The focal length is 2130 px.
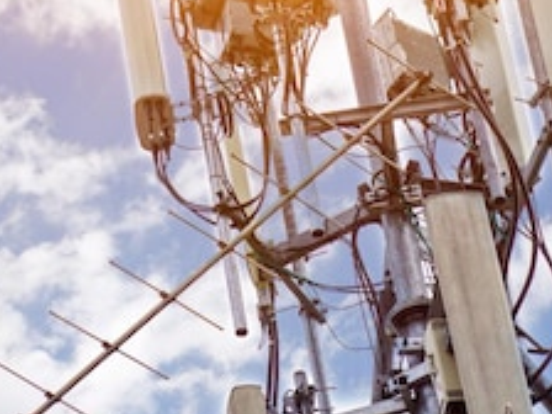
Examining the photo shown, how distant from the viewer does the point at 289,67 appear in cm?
2667

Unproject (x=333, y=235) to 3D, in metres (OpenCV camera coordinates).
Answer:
(0.73, 0.36, 26.84)

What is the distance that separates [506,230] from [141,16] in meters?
5.57

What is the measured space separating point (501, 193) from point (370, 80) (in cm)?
250

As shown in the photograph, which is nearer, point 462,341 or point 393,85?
point 462,341

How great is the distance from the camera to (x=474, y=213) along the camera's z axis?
22242 millimetres

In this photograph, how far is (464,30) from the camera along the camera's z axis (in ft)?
82.9

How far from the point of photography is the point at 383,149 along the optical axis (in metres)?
26.9

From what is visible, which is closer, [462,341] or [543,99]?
[462,341]

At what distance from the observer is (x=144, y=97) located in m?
27.5

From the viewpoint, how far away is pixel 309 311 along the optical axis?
88.9 feet

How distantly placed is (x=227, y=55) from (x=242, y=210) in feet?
6.49

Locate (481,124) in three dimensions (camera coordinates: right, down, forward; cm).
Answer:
(259, -104, 2680)

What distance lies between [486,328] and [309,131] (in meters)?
5.58

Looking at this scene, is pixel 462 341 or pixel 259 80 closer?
pixel 462 341

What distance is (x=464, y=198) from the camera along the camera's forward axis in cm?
2231

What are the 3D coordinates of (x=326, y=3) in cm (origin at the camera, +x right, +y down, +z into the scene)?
(62, -251, 2635)

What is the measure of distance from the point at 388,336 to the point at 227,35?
169 inches

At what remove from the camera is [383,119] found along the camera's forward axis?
967 inches

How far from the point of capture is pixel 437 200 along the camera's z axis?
876 inches

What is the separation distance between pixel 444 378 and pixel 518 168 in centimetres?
309
